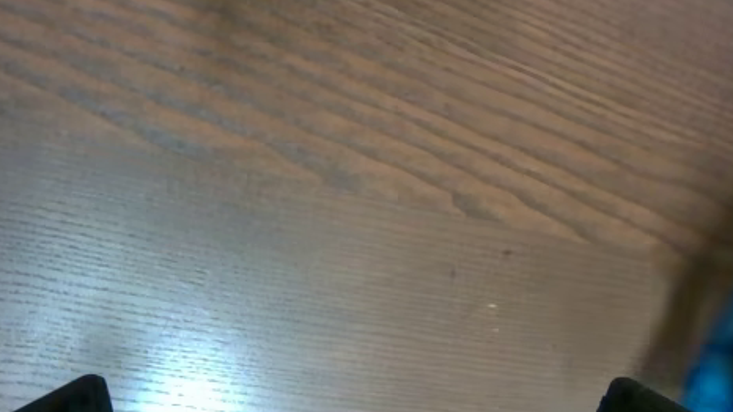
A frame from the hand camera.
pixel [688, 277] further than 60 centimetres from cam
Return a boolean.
False
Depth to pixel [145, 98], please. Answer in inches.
10 inches
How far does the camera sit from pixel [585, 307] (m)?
0.35 metres
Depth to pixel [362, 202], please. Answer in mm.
288 millimetres
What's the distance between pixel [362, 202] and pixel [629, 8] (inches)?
8 inches
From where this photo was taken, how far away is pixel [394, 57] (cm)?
28 centimetres
